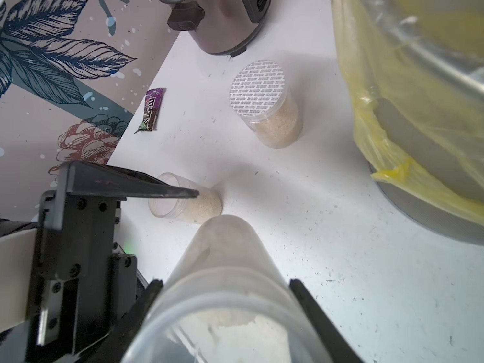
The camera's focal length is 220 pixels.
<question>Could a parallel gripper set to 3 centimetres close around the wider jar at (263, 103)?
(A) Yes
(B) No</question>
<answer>B</answer>
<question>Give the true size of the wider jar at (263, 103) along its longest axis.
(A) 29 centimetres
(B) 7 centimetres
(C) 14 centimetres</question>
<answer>C</answer>
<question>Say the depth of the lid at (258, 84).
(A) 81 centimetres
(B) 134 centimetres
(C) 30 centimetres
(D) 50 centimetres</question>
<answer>C</answer>
